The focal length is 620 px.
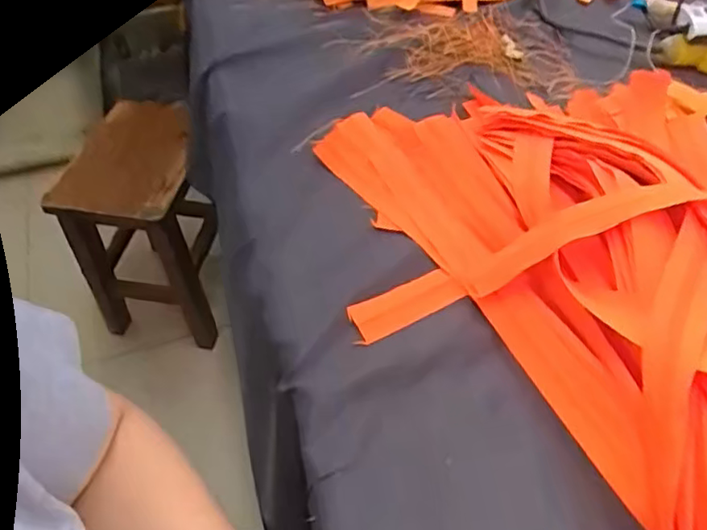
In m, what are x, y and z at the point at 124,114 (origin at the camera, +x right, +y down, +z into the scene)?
(-0.482, -0.316, 1.302)

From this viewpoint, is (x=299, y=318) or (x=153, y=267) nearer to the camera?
(x=299, y=318)

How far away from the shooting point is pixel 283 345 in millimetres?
447

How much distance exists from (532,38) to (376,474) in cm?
57.4

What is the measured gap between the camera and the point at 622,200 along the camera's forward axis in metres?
0.445

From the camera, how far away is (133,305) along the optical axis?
1361mm

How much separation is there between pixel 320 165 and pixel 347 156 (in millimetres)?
27

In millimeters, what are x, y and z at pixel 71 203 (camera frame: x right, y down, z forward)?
(-500, -109, 1096)

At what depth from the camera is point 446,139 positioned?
56.1 centimetres

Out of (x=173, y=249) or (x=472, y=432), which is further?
(x=173, y=249)

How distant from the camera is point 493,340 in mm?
465

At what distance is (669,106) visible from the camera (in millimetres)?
604

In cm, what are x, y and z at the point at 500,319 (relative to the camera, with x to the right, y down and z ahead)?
(11.1, 4.1, 46.9)

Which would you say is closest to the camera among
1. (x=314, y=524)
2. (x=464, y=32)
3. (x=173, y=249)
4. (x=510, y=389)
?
(x=314, y=524)

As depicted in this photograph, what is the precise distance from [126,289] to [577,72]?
100.6 cm

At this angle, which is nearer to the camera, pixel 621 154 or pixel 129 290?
pixel 621 154

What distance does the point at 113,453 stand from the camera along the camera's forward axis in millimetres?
356

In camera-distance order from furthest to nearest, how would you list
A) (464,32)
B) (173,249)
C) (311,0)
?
1. (173,249)
2. (311,0)
3. (464,32)

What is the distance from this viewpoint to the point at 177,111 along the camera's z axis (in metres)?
1.279

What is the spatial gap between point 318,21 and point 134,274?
0.745m

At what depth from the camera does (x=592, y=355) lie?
0.423m

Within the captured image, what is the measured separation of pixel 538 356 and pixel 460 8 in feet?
1.713
